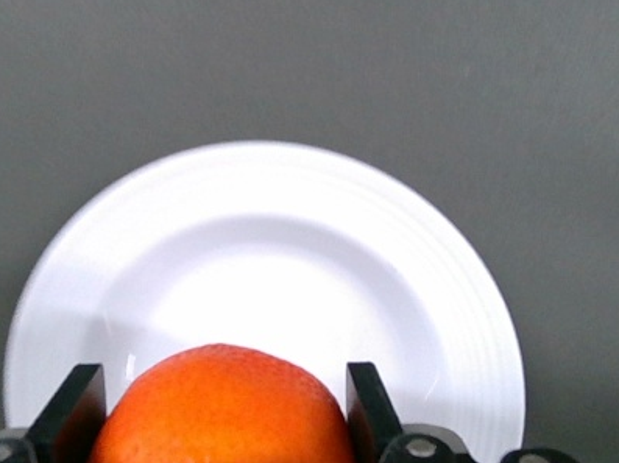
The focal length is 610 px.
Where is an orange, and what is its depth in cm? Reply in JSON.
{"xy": [223, 454], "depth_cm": 11.8}
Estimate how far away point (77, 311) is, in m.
0.26
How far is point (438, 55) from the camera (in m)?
0.28
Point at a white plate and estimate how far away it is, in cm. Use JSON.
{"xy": [293, 251], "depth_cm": 27.4}
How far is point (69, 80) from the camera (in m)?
0.29
